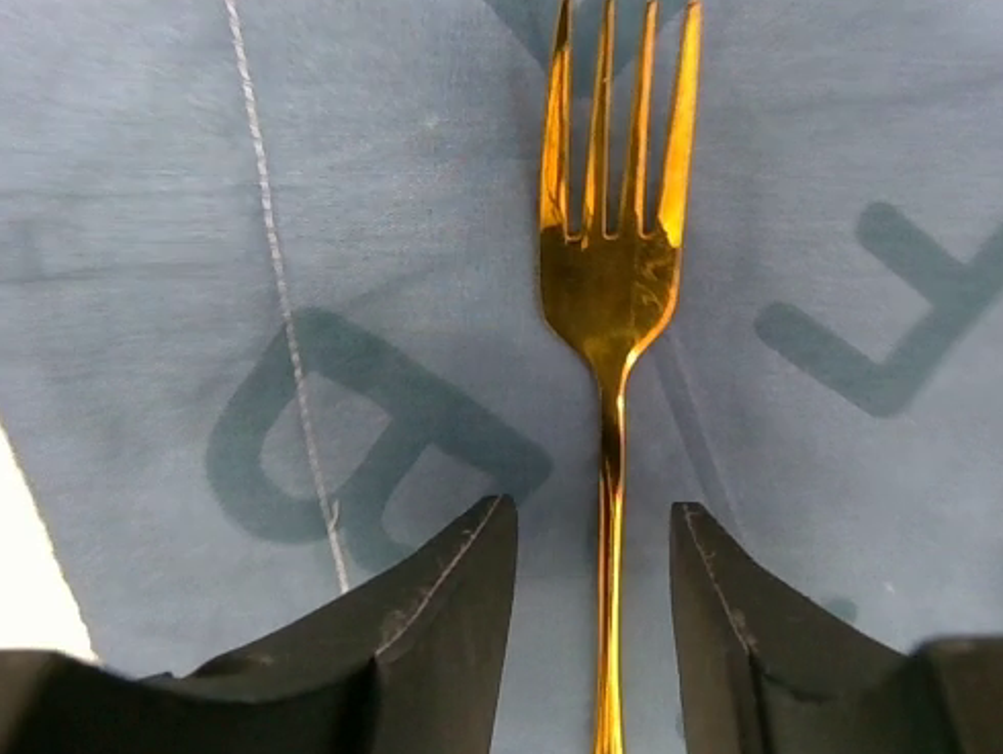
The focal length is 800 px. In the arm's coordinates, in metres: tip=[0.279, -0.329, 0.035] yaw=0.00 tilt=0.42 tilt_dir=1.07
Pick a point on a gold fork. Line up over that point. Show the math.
Gold fork: at (611, 289)
Where the gripper would land: (585, 495)
Offset right in the picture ≈ 0.005 m
Offset up in the picture ≈ 0.042 m
Picture right, in the arm's axes = (cos(yaw), sin(yaw)) = (cos(0.00), sin(0.00)) = (1.000, 0.000)
Picture up, in the arm's axes = (-sin(yaw), cos(yaw)) = (0.000, 1.000)
Move = offset right × picture right + offset up × picture up = 0.005 × (1.000, 0.000) + 0.042 × (0.000, 1.000) = (0.005, 0.042) m
New position = tip + move = (0.279, -0.329) + (0.005, 0.042) = (0.284, -0.287) m
Length of the move = √(0.005² + 0.042²) = 0.042 m
Lined up already (within 0.02 m)? 0.042 ≥ 0.02, so no
